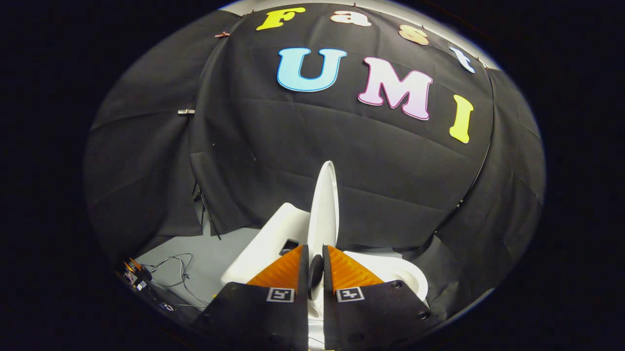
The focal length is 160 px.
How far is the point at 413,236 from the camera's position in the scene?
2.900 feet

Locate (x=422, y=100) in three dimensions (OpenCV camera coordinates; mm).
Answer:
(510, -455, 548)

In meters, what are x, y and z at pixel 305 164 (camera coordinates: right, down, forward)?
(-0.054, -0.096, 0.758)

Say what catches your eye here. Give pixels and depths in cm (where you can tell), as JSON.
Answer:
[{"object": "white tank", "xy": [266, 241], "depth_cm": 34.9}, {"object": "white toilet lid", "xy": [324, 204]}, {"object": "dark round bumper", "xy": [316, 273]}, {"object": "black cloth wall", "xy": [273, 146], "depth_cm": 73.7}]

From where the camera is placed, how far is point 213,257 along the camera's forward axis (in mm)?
756

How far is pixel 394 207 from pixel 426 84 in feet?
2.58

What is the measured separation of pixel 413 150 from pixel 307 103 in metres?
0.56

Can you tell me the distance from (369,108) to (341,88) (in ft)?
0.54

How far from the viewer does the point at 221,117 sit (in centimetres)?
68.5

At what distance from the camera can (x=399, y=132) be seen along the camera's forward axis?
0.64 meters

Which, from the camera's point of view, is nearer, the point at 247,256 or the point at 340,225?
the point at 247,256

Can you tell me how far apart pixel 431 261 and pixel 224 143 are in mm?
1630

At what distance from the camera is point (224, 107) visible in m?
0.66

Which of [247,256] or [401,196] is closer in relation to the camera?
[247,256]

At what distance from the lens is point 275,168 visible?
0.78 m

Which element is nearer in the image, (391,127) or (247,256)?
(247,256)

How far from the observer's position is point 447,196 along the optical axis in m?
0.73

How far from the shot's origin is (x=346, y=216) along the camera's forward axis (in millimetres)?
853
